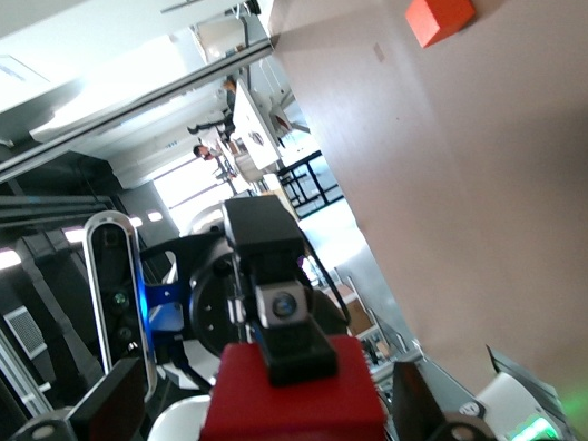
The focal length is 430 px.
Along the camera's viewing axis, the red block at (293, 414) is 14 centimeters out.
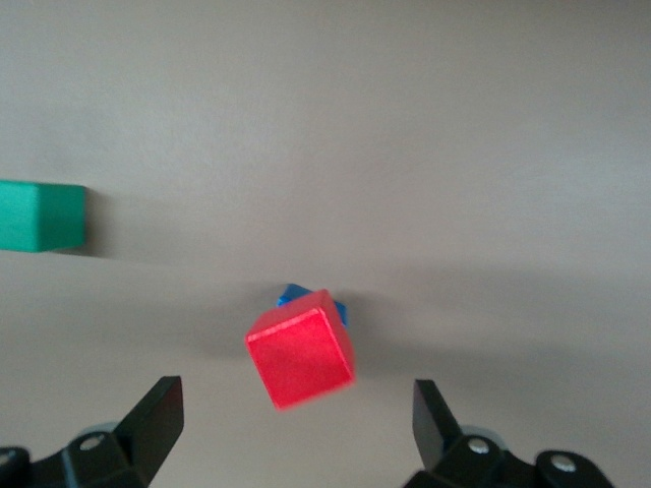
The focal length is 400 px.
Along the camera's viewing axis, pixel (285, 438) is 33 centimeters out.
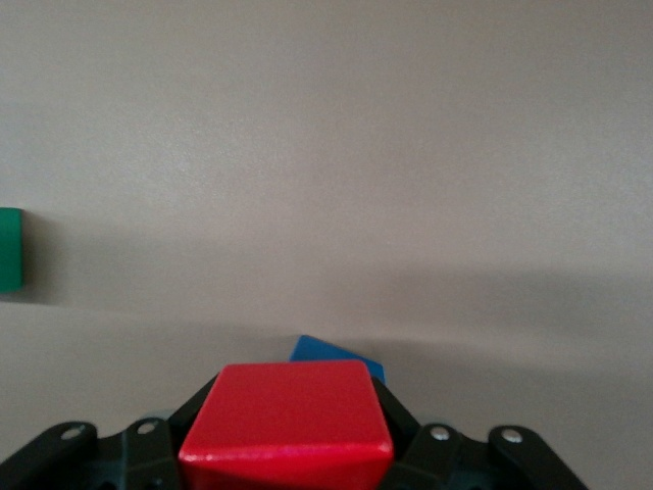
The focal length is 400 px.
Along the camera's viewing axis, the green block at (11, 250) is 23 centimeters out.
